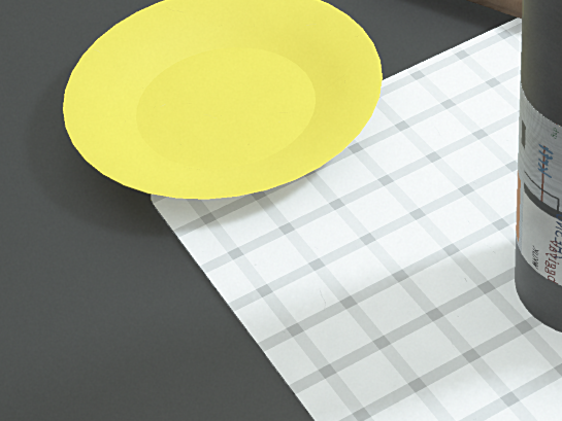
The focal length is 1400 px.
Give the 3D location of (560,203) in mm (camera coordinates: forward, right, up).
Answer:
(715, 143, 4)

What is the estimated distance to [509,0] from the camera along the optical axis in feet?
3.17

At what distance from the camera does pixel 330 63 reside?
0.95 m

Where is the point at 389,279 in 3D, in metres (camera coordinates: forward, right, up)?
(0.827, 0.064, -0.041)

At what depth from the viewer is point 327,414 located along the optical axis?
764 mm

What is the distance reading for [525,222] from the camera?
2.477ft

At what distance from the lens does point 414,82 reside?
94.7 centimetres

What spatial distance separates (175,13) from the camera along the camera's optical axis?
1.00 m

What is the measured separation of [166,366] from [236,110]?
0.694 ft

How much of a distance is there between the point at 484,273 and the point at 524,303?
34 millimetres

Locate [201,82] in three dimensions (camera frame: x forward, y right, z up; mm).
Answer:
(963, -55, 88)

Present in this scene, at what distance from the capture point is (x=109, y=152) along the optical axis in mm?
906

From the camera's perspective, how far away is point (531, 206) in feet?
2.42

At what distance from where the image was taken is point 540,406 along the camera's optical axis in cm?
75.3
